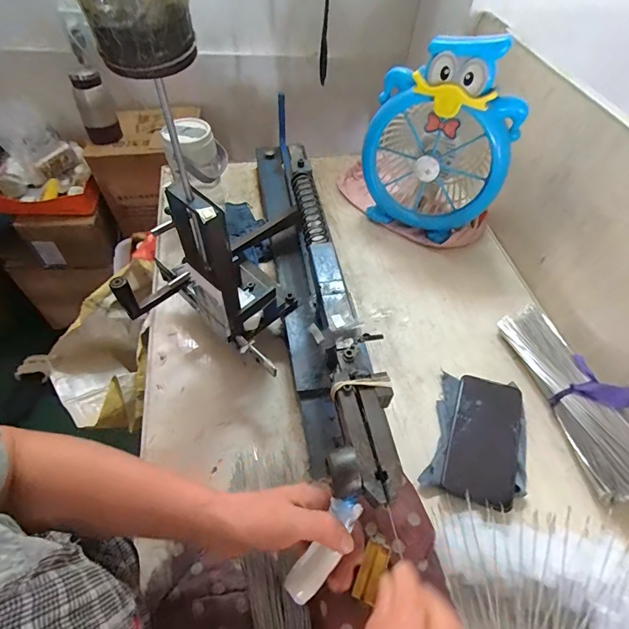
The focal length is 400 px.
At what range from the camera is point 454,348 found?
0.59 meters

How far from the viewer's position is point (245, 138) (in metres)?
1.20

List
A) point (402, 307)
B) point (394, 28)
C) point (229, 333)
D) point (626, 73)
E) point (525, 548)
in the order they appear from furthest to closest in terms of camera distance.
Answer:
point (394, 28), point (626, 73), point (402, 307), point (229, 333), point (525, 548)

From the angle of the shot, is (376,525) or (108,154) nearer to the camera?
(376,525)

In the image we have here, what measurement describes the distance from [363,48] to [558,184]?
69.0 cm

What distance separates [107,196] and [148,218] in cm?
11.1

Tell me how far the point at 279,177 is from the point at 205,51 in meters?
0.47

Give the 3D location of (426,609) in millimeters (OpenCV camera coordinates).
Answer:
(64, 169, 229)

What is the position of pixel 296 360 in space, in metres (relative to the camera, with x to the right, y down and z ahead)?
(-0.024, 0.059, 0.517)

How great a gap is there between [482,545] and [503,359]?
0.27 m

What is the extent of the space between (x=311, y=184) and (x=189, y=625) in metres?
0.52

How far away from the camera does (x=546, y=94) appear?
586 mm

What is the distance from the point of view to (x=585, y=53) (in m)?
0.83

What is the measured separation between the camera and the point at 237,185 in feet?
2.70

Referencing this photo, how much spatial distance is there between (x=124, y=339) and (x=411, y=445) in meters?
0.53

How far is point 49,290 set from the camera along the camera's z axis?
48.88 inches

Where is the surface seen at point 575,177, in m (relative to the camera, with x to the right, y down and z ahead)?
(0.374, -0.197, 0.572)

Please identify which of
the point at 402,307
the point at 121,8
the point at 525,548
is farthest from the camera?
the point at 402,307

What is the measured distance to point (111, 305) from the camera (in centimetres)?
67.5

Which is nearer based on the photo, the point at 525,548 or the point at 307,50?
the point at 525,548

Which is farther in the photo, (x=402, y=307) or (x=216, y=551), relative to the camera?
(x=402, y=307)

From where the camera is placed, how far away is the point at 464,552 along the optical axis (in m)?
0.40

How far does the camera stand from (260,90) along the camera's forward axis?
1.07 m
